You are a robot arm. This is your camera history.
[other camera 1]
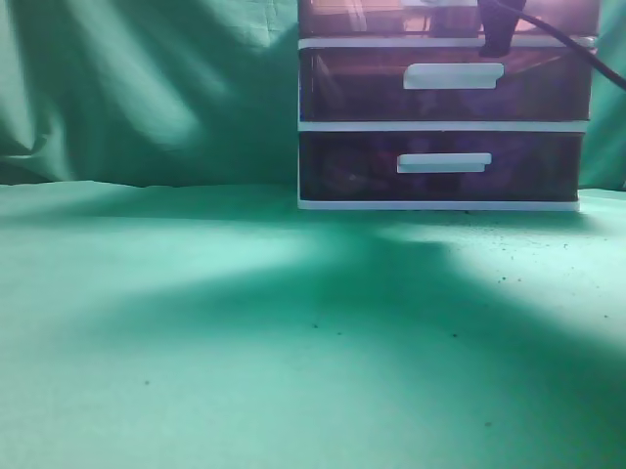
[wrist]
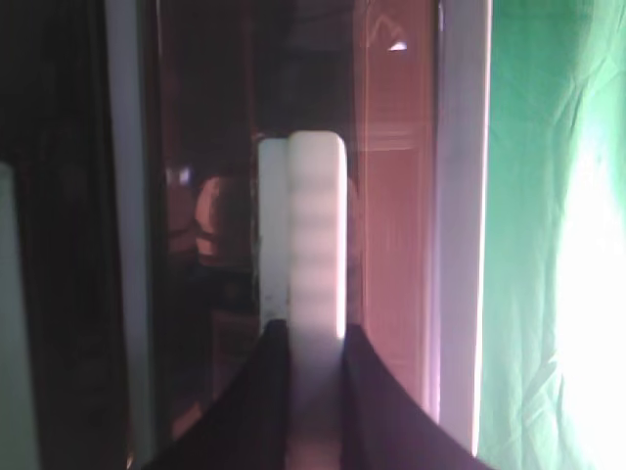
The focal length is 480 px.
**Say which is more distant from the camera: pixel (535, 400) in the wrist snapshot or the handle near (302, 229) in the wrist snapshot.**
pixel (535, 400) in the wrist snapshot

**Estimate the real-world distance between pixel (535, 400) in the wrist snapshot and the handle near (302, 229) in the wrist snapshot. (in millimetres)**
~382 millimeters

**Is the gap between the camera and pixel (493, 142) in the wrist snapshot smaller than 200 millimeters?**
no

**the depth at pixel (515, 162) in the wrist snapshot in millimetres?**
~370 millimeters

